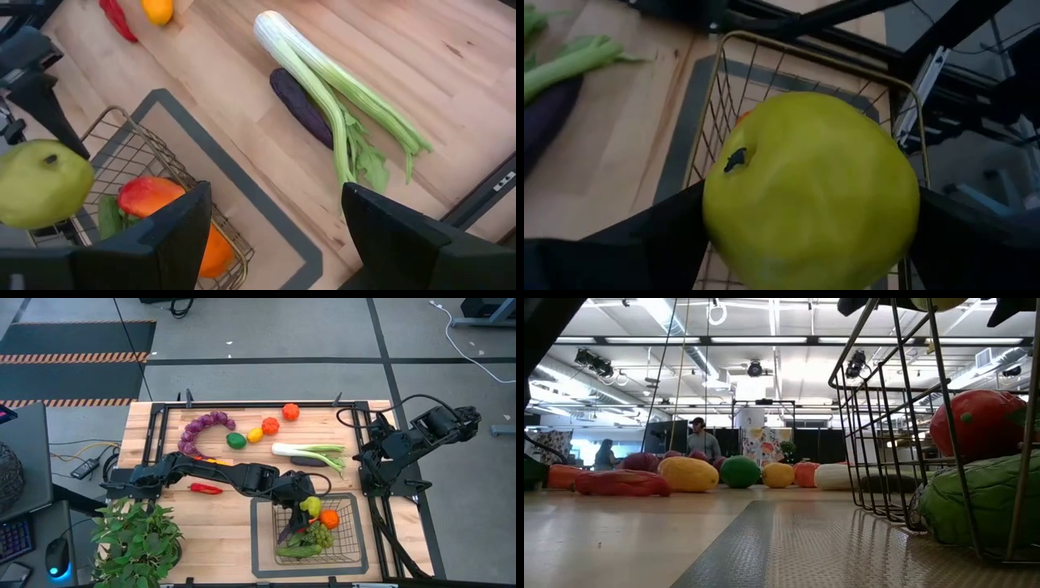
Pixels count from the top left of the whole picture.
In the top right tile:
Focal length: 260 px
Judging by the wrist camera, the tool tip reaches alignment with the yellow-green fruit at (x=811, y=190) by moving up.
